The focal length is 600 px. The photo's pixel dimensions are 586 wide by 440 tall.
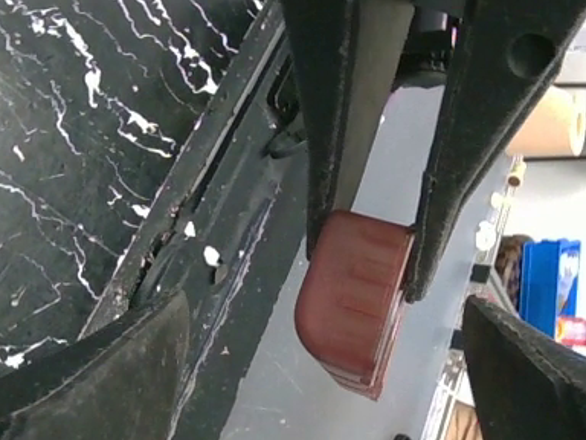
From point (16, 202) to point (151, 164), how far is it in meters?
0.093

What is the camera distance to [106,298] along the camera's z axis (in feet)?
1.242

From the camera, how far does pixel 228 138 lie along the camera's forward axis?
17.92 inches

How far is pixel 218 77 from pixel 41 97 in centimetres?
13.9

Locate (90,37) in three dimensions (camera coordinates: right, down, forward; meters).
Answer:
(-0.118, -0.106, 0.357)

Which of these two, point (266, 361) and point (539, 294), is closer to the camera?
point (266, 361)

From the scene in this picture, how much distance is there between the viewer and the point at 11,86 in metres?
0.323

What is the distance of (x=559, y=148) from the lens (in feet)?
2.889

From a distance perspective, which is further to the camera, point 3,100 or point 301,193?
point 301,193

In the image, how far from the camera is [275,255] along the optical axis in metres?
0.503

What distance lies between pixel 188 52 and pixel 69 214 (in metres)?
0.140

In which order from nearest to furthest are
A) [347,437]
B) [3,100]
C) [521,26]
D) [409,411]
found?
[521,26]
[3,100]
[347,437]
[409,411]

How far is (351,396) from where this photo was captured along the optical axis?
0.620m

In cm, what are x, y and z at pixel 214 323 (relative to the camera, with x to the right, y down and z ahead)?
(-5.9, 7.8, 45.4)

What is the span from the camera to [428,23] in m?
0.448

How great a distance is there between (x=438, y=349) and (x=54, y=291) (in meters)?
0.570

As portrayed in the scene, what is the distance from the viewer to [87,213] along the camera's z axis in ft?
1.193
